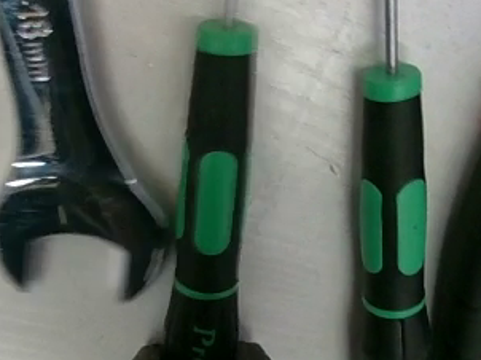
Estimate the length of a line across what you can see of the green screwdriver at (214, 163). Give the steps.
Actual span ≈ 1.1 cm
Endpoints: (183, 161), (247, 166)
Span in the image = √((247 − 183)² + (166 − 161)²) = 64 px
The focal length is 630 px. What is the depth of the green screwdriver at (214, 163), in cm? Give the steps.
Distance = focal length × actual span / span in the image = 630 × 1.1 / 64 = 10.8 cm
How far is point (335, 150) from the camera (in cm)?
12.0
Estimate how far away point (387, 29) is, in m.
0.106
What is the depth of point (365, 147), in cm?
11.4
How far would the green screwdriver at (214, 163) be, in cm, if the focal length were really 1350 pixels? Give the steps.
Distance = focal length × actual span / span in the image = 1350 × 1.1 / 64 = 23.2 cm
